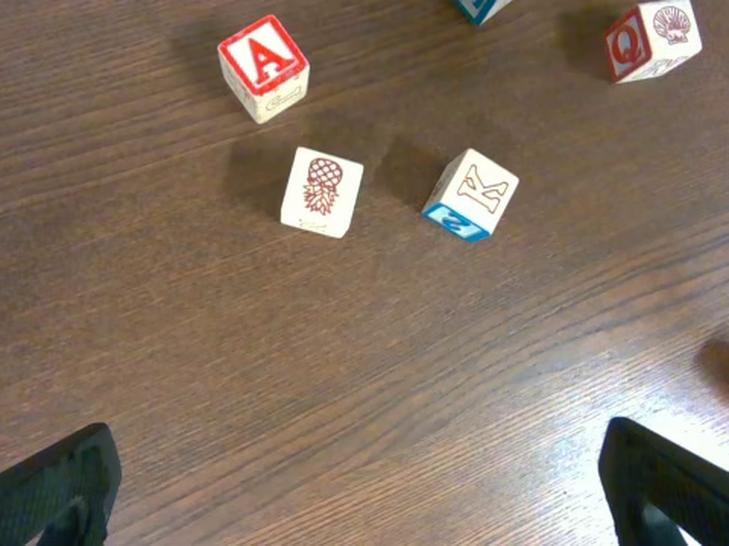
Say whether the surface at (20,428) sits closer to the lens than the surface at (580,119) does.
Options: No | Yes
Yes
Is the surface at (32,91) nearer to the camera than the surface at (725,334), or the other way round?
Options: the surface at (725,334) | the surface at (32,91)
the surface at (32,91)
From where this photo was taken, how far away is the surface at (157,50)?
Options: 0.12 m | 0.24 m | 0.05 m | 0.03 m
0.24 m
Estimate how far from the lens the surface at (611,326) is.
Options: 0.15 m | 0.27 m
0.27 m
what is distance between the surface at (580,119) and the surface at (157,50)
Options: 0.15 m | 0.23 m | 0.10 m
0.23 m
